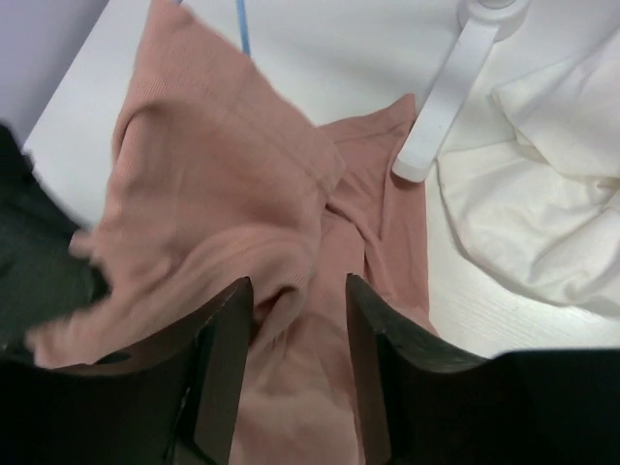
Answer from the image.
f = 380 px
does pixel (168, 20) sit further than 0.2 meters away from the lens
No

Tell which is farther away: pixel (387, 375) or pixel (453, 71).
pixel (453, 71)

Can you tell how far pixel (90, 349) is from the camera? Give it in m.
0.122

Please estimate how far pixel (90, 349) lies from pixel (387, 375). Give it in m.
0.099

Work out which of pixel (204, 230) and pixel (428, 210) is closer to the camera.
pixel (204, 230)

How far back from the lens is pixel (326, 259)? Give it in m.
0.338

How long would a straight line from pixel (453, 71) to pixel (428, 210) be? Give it in m.
0.127

